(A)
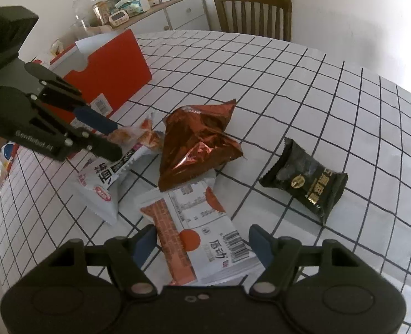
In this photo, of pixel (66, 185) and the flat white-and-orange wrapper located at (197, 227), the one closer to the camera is the flat white-and-orange wrapper located at (197, 227).
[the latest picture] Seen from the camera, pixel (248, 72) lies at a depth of 0.29 metres.
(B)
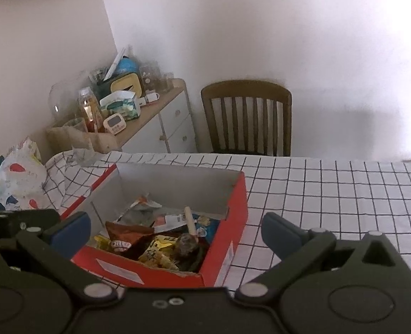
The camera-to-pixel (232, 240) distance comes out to 0.39 metres.
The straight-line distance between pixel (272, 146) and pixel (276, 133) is 0.08 metres.
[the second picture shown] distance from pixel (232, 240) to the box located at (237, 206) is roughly 0.05 metres
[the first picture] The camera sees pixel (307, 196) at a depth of 0.15 metres.
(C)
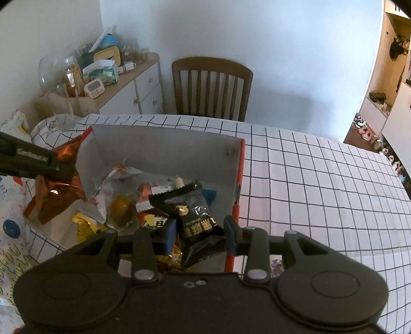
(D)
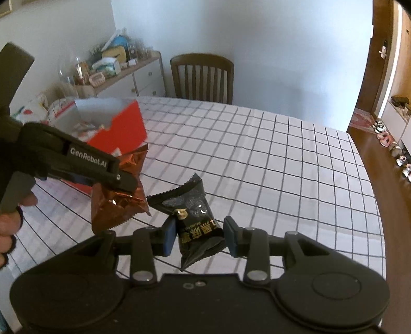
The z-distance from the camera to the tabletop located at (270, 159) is 0.39 metres.
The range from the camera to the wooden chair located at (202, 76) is 1.10 metres.
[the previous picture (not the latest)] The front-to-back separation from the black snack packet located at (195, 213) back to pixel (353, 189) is 0.19 metres.
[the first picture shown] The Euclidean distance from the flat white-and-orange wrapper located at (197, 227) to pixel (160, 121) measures 0.17 metres.
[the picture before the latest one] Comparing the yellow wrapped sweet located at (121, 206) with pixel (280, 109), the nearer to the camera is the yellow wrapped sweet located at (121, 206).
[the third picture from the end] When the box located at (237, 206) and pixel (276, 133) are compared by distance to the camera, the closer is the box located at (237, 206).
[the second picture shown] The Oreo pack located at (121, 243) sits 0.39 metres from the camera.
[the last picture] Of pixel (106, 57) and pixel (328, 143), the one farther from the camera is pixel (106, 57).
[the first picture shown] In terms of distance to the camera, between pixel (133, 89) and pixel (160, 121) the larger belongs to pixel (133, 89).
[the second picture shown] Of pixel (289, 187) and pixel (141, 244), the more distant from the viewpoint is pixel (289, 187).
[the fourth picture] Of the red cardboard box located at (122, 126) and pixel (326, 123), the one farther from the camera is pixel (326, 123).
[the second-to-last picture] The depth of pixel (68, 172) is 0.16 metres.
